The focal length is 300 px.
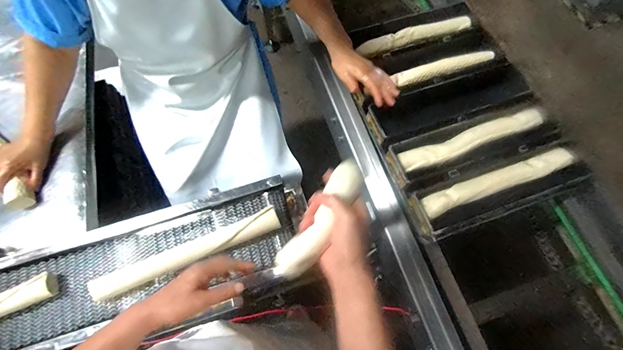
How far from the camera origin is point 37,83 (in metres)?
0.734

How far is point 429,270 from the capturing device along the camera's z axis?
1.990 ft

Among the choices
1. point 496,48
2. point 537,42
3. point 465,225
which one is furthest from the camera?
point 537,42

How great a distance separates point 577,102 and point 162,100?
212.7cm

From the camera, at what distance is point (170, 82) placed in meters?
0.753

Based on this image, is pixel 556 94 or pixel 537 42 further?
pixel 537 42

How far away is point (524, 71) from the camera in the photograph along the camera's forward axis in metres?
1.816

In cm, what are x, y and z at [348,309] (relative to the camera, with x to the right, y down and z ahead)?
(4.6, 16.7, 36.8)

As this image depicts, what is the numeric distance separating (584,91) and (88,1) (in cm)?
226.5

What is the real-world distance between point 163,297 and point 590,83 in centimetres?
226.1

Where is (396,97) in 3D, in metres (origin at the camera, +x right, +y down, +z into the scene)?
(0.183, -0.168, 0.640)

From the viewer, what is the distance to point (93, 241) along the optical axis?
65.7 cm

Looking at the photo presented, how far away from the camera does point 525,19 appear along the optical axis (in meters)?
2.081

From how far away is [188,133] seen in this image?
83.8 cm

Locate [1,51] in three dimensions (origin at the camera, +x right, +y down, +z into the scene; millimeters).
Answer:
(-919, -365, 881)

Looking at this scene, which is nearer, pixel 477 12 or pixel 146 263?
pixel 146 263

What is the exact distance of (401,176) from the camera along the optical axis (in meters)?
0.632

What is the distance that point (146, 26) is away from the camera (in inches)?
24.76

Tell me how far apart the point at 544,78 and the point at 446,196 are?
1740 millimetres

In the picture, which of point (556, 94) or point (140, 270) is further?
point (556, 94)

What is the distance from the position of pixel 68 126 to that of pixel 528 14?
2.719 meters

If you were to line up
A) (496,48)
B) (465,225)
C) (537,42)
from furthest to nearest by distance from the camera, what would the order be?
(537,42), (496,48), (465,225)

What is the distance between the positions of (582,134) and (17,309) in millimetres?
2472
